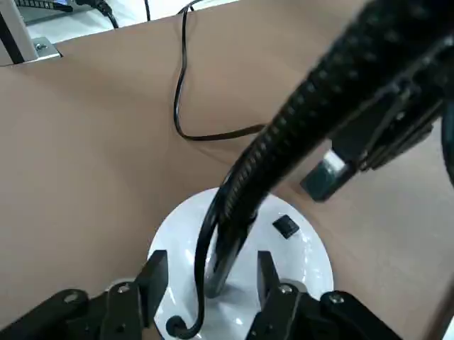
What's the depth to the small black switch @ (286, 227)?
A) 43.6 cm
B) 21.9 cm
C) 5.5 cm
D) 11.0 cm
B
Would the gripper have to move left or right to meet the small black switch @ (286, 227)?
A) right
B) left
A
